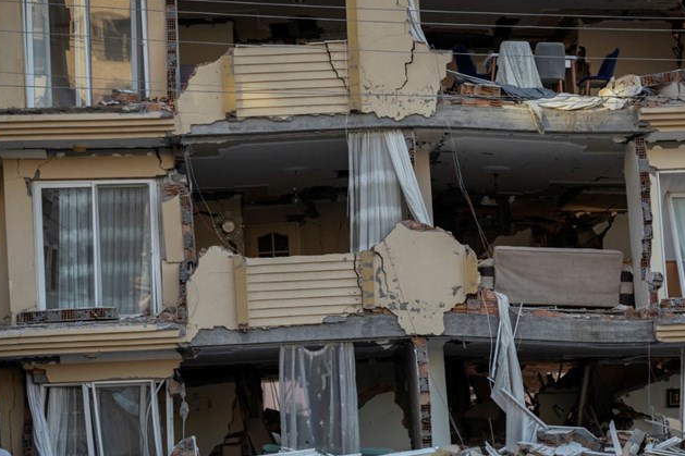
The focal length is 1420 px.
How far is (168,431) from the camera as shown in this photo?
22.6m

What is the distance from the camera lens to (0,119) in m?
22.7

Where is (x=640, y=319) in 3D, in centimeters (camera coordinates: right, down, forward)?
(489, 150, 2314)

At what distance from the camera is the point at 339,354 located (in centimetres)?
2259

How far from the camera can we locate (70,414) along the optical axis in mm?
22585

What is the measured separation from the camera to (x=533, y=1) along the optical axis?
26.7 meters

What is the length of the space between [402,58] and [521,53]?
2721 millimetres

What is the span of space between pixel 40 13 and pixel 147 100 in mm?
2302

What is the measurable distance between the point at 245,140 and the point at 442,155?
136 inches

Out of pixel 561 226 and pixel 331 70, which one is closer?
pixel 331 70

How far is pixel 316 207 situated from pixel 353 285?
5107 millimetres

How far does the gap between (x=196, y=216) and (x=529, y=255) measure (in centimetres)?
694

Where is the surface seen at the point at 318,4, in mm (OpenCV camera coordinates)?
(-438, -4114, 26463)

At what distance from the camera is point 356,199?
23007mm

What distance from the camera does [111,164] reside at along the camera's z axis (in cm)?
2335

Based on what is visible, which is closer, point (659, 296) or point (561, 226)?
point (659, 296)

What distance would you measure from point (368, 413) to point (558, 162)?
571 cm

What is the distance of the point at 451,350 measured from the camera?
78.9 feet

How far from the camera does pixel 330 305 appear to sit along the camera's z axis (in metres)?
22.5

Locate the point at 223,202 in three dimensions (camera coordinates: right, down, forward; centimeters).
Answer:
(-223, -47, 2698)
